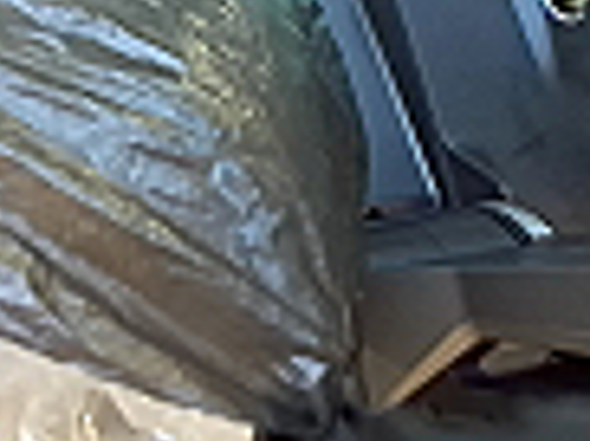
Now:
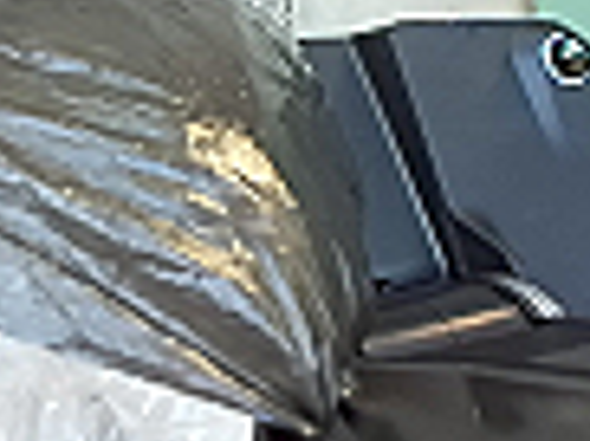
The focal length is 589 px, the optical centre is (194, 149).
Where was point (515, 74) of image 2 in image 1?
[514, 12]
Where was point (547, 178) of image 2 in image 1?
[541, 113]
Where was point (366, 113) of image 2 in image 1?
[363, 50]
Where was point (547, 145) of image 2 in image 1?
[543, 81]
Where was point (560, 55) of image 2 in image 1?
out of view
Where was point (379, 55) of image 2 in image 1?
out of view
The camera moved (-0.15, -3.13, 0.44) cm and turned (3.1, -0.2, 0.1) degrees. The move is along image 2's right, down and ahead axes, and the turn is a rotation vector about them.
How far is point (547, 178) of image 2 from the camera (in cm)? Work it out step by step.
Same point in image 1: (541, 113)
Lens distortion: small
Corrected for the turn = (541, 113) rotated by (-3.1, 0.2, -0.1) degrees = (543, 144)
Disparity in y = 144 - 178 = -34 px
Pixels from centre = 144 - 149 = -5 px
Depth = (focal length * move down - pixels from centre * move ahead) / disparity = (589 * (-3.13) - (-5) * 0.44) / (-34) = (-1843.57 - (-2.2)) / (-34) = -1841.37 / (-34) = 54.2 cm
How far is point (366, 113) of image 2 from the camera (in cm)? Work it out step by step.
Same point in image 1: (363, 50)
Lens distortion: small
Corrected for the turn = (363, 50) rotated by (-3.1, 0.2, -0.1) degrees = (364, 82)
Disparity in y = 82 - 113 = -31 px
Pixels from centre = 82 - 149 = -67 px
Depth = (focal length * move down - pixels from centre * move ahead) / disparity = (589 * (-3.13) - (-67) * 0.44) / (-31) = (-1843.57 - (-29.48)) / (-31) = -1814.09 / (-31) = 58.5 cm
